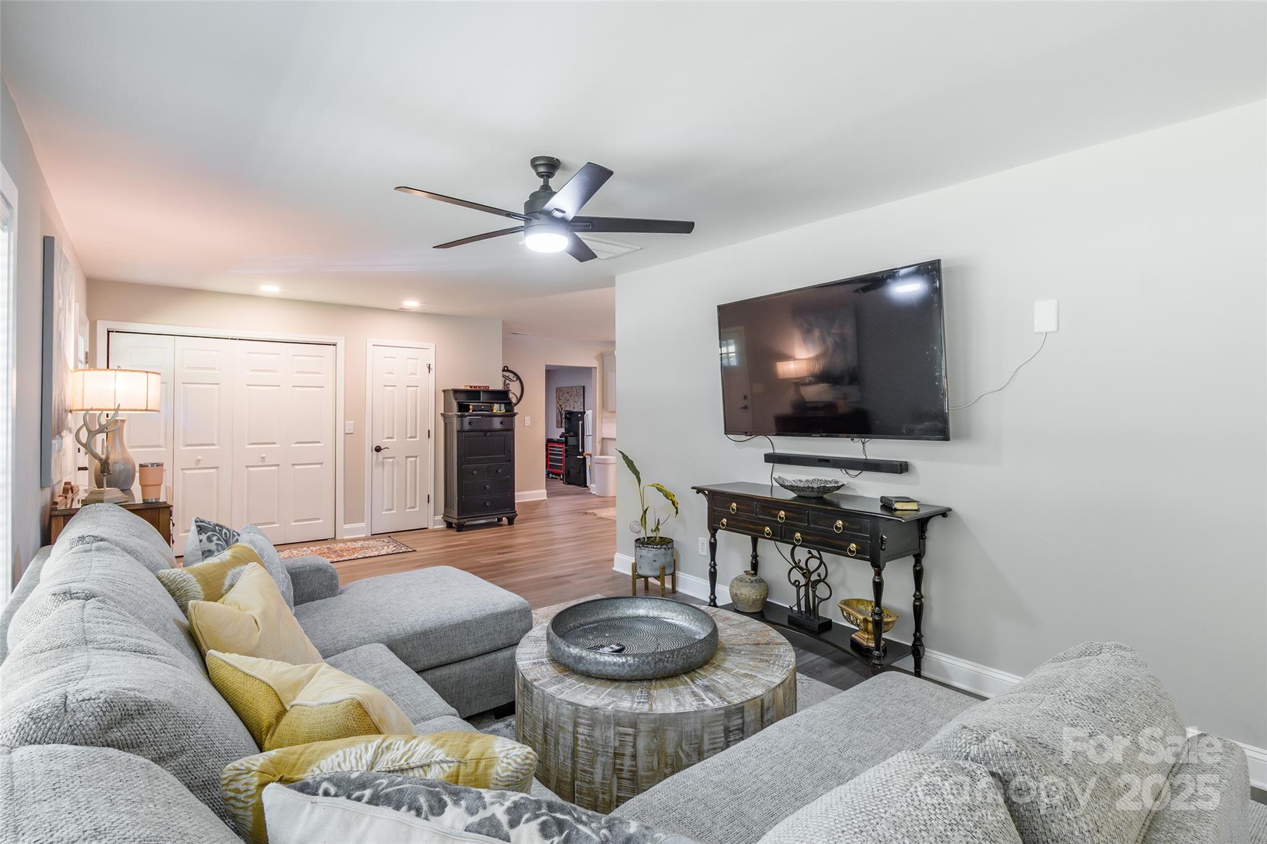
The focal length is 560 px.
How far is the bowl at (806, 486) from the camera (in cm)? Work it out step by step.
Edge pixels: (774, 479), (846, 483)
True span ≈ 41.4 cm
Apparent span = √((846 - 774)² + (483 - 479)²) = 72 px
Depth = focal length × true span / apparent span = 560 × 41.4 / 72 = 322.0 cm
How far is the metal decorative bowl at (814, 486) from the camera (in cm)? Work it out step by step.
Edge pixels: (774, 479), (846, 483)
True span ≈ 41.2 cm
Apparent span = √((846 - 774)² + (483 - 479)²) = 72 px
Depth = focal length × true span / apparent span = 560 × 41.2 / 72 = 320.4 cm
